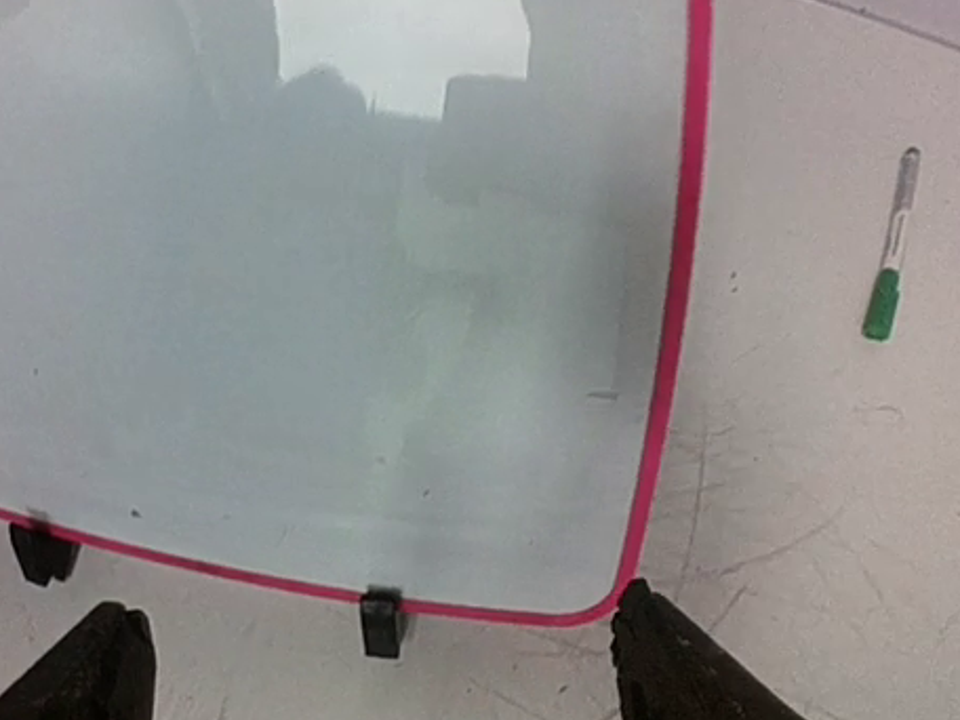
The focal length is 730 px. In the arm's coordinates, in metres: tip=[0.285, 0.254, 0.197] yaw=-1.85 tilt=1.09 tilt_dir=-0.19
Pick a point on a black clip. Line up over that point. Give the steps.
Black clip: at (380, 607)
Going straight down, the gripper lands at: (462, 694)
Gap right in the picture ≈ -0.029 m
Gap up in the picture ≈ 0.033 m
Picture right, in the arm's axes = (cos(yaw), sin(yaw)) = (cos(-1.85), sin(-1.85)) = (-0.276, -0.961)
Picture up, in the arm's axes = (-sin(yaw), cos(yaw)) = (0.961, -0.276)
Move = gap right × picture right + gap up × picture up = -0.029 × (-0.276, -0.961) + 0.033 × (0.961, -0.276) = (0.040, 0.019) m
New position = tip + move = (0.285, 0.254) + (0.040, 0.019) = (0.325, 0.273) m
Distance to move = √(0.040² + 0.019²) = 0.044 m
Lined up to begin with (within 0.02 m)? 0.044 ≥ 0.02, so no
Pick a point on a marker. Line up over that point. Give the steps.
Marker: at (881, 316)
Going straight down, the gripper lands at: (462, 694)
Gap right in the picture ≈ 0.223 m
Gap up in the picture ≈ 0.147 m
Picture right, in the arm's axes = (cos(yaw), sin(yaw)) = (cos(-1.85), sin(-1.85)) = (-0.276, -0.961)
Picture up, in the arm's axes = (-sin(yaw), cos(yaw)) = (0.961, -0.276)
Move = gap right × picture right + gap up × picture up = 0.223 × (-0.276, -0.961) + 0.147 × (0.961, -0.276) = (0.080, -0.255) m
New position = tip + move = (0.285, 0.254) + (0.080, -0.255) = (0.365, -0.001) m
Distance to move = √(0.080² + (-0.255)²) = 0.267 m
Lined up to begin with (within 0.02 m)? 0.267 ≥ 0.02, so no
